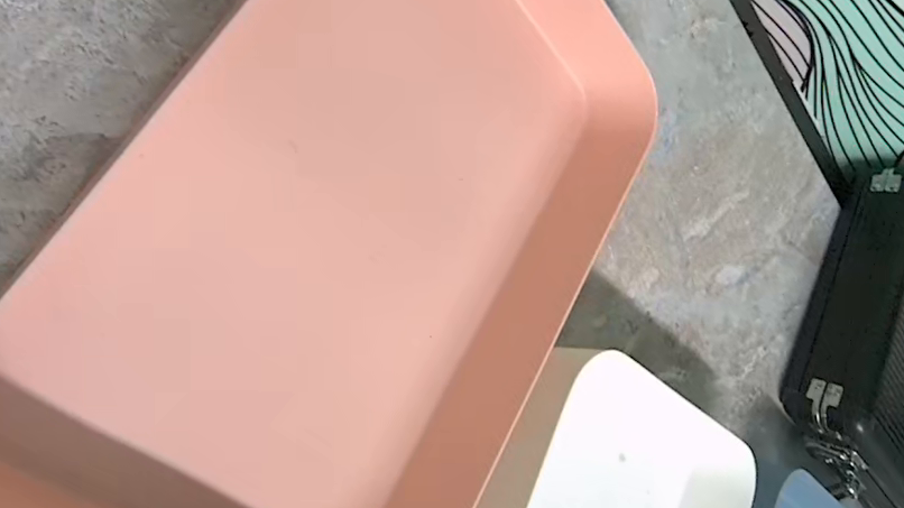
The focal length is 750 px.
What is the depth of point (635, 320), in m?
0.434
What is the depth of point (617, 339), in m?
0.422
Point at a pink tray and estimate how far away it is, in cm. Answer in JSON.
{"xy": [246, 371], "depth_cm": 28.0}
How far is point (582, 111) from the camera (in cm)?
39.2
